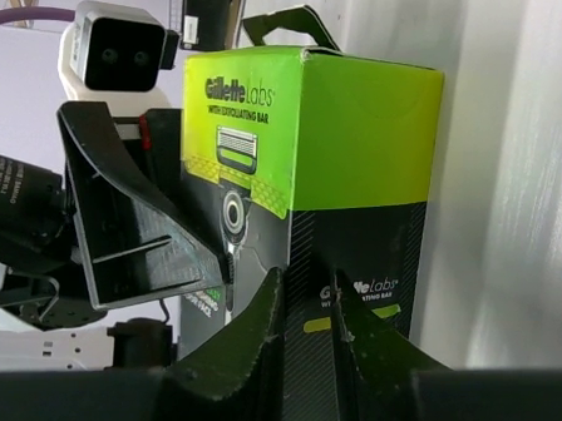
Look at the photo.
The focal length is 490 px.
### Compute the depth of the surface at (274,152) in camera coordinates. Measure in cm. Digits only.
14.3

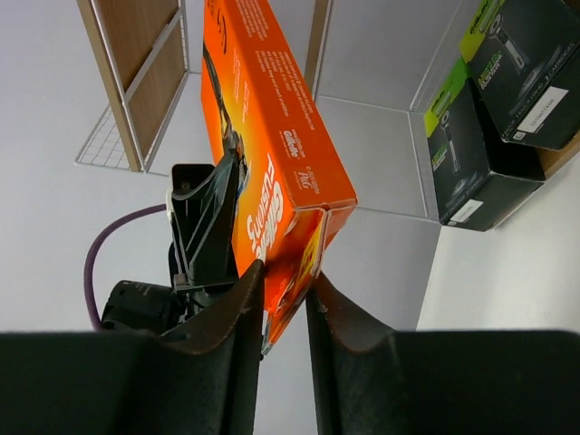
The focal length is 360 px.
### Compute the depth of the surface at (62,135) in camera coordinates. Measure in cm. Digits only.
55.5

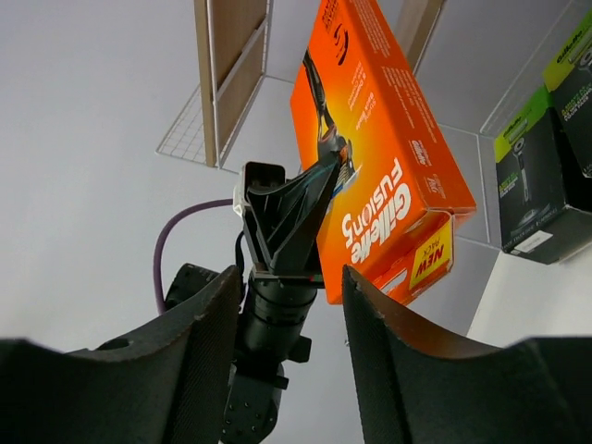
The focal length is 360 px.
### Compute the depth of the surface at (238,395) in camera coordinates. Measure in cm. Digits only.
30.3

